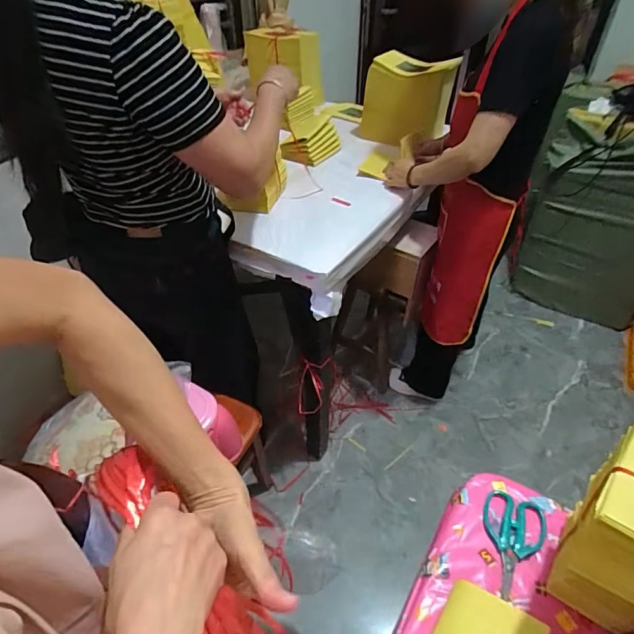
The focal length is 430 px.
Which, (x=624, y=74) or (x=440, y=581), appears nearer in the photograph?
(x=440, y=581)

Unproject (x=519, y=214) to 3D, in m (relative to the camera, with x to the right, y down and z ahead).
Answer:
(0.513, -0.260, 1.091)

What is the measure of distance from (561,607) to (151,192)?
87.0cm

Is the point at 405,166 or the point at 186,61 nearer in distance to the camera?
the point at 186,61

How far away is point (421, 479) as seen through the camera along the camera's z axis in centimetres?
140.0

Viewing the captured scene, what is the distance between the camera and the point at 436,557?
1.913 feet

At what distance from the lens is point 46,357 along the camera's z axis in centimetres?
133.4

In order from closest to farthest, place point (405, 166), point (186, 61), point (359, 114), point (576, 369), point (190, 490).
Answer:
point (190, 490) → point (186, 61) → point (405, 166) → point (359, 114) → point (576, 369)

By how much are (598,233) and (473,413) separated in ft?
2.74

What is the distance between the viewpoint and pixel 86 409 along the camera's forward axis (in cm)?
91.1

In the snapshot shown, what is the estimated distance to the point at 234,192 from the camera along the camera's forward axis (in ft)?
2.54

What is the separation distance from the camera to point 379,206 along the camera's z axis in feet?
3.51

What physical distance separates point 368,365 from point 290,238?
0.78 meters

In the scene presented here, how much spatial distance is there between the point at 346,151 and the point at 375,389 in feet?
2.81

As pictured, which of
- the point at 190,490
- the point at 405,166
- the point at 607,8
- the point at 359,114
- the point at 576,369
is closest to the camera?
the point at 190,490

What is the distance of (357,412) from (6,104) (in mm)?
1301

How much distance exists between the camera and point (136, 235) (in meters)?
0.84

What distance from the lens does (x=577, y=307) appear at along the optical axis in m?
1.85

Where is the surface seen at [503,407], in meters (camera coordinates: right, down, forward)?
(0.688, 0.334, 1.587)

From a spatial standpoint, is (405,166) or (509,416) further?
(509,416)

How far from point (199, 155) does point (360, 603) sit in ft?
4.01

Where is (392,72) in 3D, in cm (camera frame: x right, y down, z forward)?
(21.3, -68.8, 121.4)

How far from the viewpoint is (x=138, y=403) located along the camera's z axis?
0.37 metres
